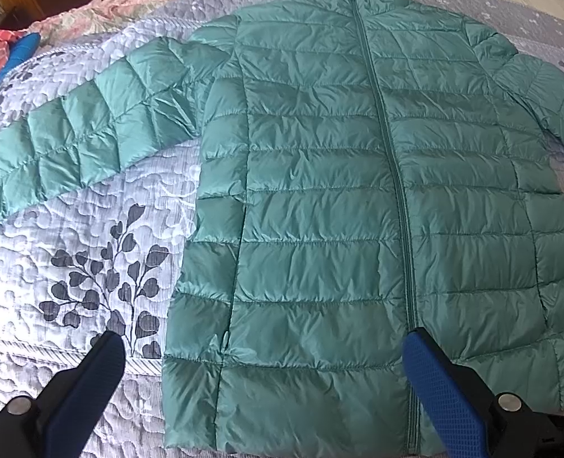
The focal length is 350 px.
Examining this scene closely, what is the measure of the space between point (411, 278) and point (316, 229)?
0.094 metres

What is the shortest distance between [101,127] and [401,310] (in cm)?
36.6

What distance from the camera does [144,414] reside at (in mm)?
262

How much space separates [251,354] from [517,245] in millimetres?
266

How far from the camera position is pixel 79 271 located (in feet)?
1.048

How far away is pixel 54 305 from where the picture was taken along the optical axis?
0.301m

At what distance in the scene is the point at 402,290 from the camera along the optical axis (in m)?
0.277

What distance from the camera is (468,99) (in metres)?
0.352

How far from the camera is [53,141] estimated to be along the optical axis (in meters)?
0.328

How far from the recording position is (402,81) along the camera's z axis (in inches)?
14.43

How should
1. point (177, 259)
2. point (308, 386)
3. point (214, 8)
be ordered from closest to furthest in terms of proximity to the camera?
point (308, 386)
point (177, 259)
point (214, 8)

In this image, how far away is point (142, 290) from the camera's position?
1.027 ft

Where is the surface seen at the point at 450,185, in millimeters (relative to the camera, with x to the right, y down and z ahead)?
(163, -42, 302)

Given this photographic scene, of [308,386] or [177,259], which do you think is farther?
[177,259]

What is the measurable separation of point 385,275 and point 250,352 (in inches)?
5.03

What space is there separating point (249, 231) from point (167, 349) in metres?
0.124

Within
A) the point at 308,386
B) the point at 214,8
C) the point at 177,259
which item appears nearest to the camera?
the point at 308,386

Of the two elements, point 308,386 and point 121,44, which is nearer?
point 308,386

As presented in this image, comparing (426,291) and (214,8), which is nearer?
(426,291)

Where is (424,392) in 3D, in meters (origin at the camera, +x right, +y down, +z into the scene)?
(0.046, 0.051, 0.093)

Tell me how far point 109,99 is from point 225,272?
0.254 metres

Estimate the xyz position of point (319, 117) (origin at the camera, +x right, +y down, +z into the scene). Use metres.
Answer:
(0.040, -0.115, 0.341)

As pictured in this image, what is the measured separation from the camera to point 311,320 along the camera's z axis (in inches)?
10.59
